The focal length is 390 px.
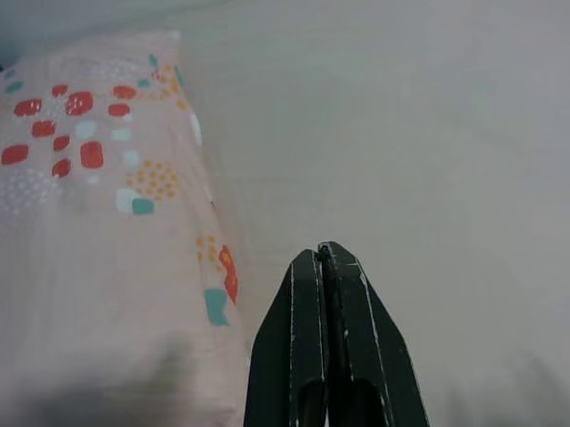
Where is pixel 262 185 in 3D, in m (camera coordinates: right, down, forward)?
(-0.030, -0.036, 0.508)

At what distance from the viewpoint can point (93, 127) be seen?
1.429ft

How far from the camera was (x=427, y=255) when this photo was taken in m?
0.435

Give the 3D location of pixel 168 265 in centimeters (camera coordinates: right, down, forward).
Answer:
(-10.2, 4.6, 34.4)

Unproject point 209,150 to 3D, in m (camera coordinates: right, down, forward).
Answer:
(-0.105, -0.086, 0.548)

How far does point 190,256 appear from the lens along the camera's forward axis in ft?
1.180

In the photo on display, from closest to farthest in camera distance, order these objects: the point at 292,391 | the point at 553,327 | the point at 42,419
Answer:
the point at 292,391
the point at 42,419
the point at 553,327

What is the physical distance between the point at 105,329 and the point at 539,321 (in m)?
0.399

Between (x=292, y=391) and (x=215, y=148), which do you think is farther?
(x=215, y=148)

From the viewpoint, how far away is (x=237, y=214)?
0.481 metres

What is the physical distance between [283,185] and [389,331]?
43.9 centimetres

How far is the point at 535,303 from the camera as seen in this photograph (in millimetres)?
395

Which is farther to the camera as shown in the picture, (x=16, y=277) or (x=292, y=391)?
(x=16, y=277)

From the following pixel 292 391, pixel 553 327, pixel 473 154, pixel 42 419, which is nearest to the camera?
pixel 292 391

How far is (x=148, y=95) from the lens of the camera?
0.496 meters

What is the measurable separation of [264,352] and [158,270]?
288 millimetres

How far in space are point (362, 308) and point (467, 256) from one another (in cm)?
40.4

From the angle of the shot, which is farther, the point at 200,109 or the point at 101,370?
the point at 200,109

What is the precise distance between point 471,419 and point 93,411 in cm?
30.9

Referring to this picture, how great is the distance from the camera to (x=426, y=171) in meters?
0.510

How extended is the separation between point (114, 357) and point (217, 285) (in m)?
0.101

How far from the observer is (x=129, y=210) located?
0.373 metres

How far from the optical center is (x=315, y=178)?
1.676 ft
